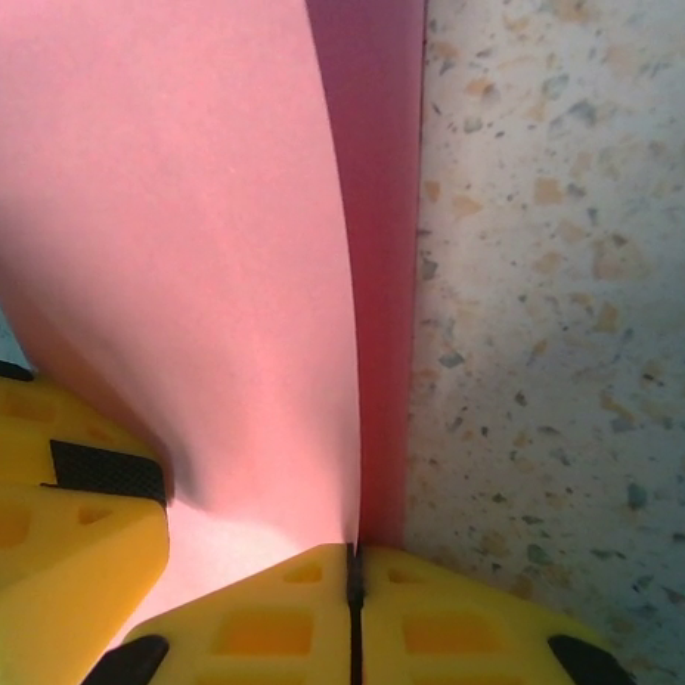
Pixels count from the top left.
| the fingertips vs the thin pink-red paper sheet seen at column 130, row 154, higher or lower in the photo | Lower |
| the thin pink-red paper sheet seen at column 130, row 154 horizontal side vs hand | Left |
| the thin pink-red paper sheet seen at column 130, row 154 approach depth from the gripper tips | 2.7 cm |
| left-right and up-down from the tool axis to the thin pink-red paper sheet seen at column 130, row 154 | Left: 3.5 cm and up: 6.1 cm |
